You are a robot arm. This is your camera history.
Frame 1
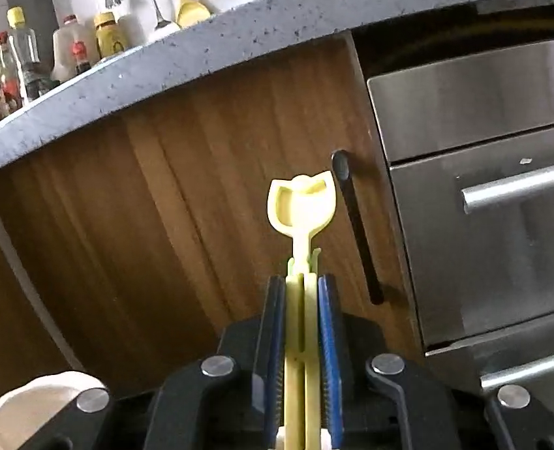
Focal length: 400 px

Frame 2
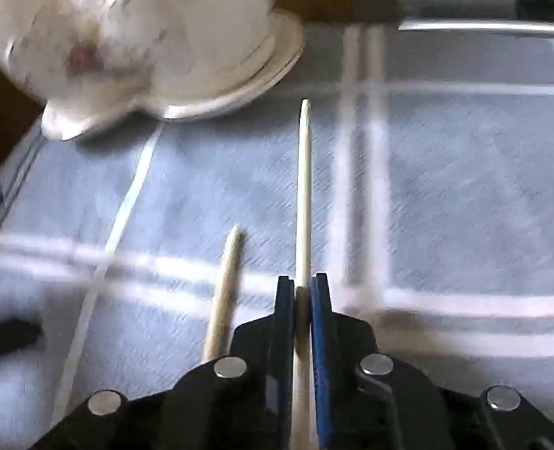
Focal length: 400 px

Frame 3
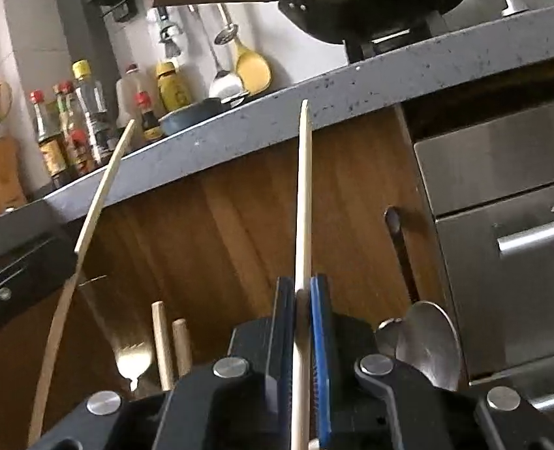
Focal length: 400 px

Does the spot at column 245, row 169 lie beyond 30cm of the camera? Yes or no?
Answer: Yes.
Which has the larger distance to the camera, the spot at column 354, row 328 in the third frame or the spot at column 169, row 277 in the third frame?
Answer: spot at column 169, row 277 in the third frame
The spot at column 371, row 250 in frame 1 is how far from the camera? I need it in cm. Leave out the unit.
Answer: 36.3
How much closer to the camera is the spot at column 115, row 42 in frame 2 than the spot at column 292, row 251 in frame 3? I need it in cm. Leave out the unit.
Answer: 25.9
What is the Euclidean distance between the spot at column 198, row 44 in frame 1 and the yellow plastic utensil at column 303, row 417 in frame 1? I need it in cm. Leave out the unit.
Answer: 27.6
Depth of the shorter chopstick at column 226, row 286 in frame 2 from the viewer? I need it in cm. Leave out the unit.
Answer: 16.1
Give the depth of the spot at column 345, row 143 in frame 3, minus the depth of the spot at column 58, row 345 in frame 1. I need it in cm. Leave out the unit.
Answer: -13.2
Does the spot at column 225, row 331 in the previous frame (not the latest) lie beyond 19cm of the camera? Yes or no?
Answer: No.
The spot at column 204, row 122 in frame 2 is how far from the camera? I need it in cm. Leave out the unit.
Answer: 22.3
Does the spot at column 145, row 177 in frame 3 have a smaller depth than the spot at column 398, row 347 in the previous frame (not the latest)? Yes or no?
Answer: No.
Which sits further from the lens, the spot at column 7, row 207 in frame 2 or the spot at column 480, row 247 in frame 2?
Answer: spot at column 7, row 207 in frame 2
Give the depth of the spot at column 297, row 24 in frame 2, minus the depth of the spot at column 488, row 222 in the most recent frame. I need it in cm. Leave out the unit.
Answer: -13.8
